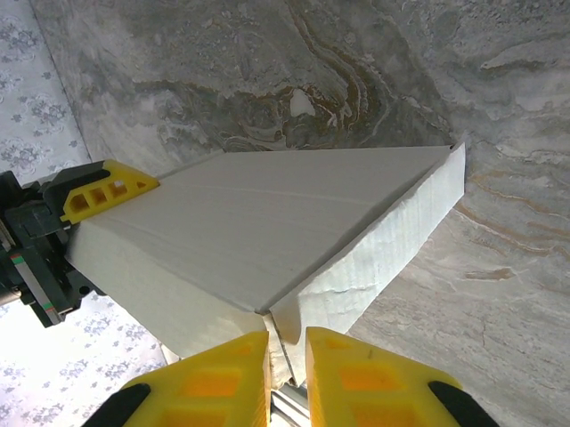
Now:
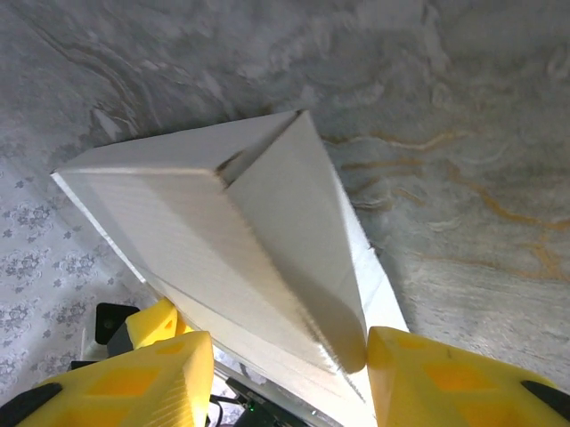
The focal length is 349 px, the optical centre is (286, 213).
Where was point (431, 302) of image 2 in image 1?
[526, 315]
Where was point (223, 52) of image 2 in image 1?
[496, 132]
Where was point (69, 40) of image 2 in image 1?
[334, 44]
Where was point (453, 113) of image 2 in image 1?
out of view
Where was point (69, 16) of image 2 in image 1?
[356, 36]
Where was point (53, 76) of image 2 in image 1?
[270, 47]
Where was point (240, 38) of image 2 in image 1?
[519, 134]
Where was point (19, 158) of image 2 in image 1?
[82, 58]
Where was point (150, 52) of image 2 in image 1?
[423, 96]
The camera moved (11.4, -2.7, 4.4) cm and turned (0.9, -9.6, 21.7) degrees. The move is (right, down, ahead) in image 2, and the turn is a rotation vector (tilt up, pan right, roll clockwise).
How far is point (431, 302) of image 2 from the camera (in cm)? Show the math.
In image 1: (526, 315)
Lens distortion: small
With the camera's turn undone = (526, 315) rotated by (-0.9, 9.6, -21.7) degrees = (651, 214)
Shift in x = 651 - 431 = 220 px
Pixels from centre = 651 - 286 = 365 px
Depth = (focal length × move right - pixels from centre × move ahead) / shift = (349 × 11.4 - 365 × 4.4) / 220 = (3978.6 - 1606) / 220 = 2372.6 / 220 = 10.8 cm
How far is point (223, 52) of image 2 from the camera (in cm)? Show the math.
In image 1: (496, 132)
Lens distortion: small
With the camera's turn undone = (496, 132) rotated by (-0.9, 9.6, -21.7) degrees = (531, 37)
Shift in x = 531 - 223 = 308 px
Pixels from centre = 531 - 286 = 245 px
Depth = (focal length × move right - pixels from centre × move ahead) / shift = (349 × 11.4 - 245 × 4.4) / 308 = (3978.6 - 1078) / 308 = 2900.6 / 308 = 9.4 cm
